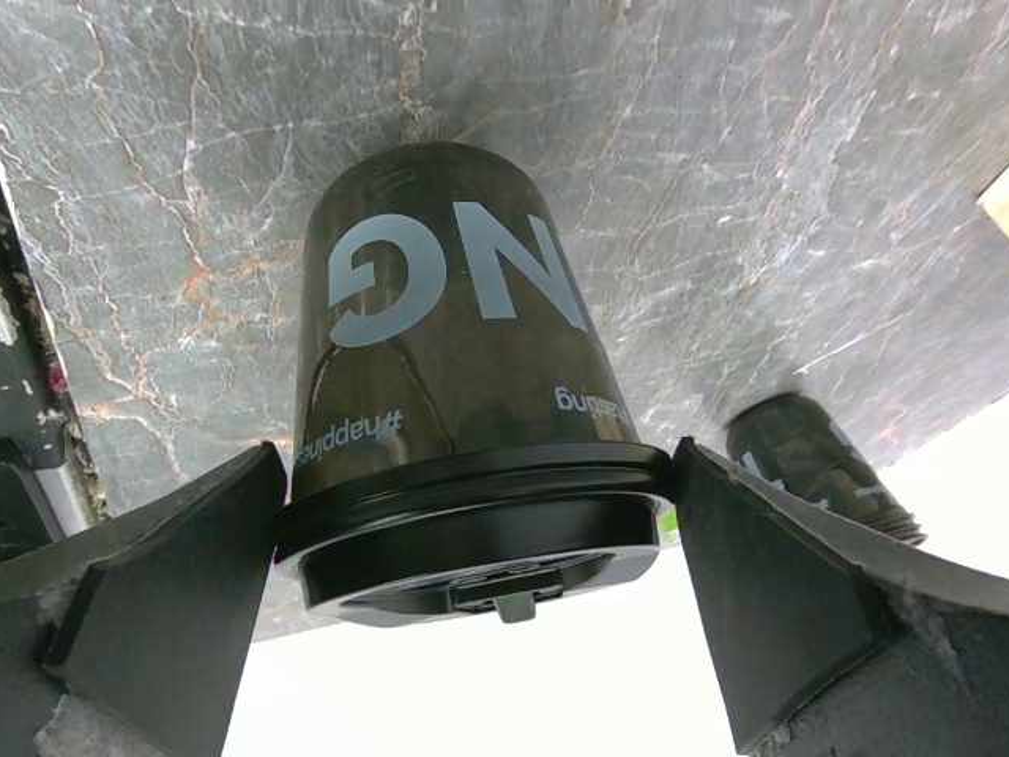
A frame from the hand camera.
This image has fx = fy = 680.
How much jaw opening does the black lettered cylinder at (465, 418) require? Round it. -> Approximately 3 in
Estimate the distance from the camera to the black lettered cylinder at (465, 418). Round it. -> Approximately 5 in
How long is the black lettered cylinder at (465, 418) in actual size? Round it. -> Approximately 4 in
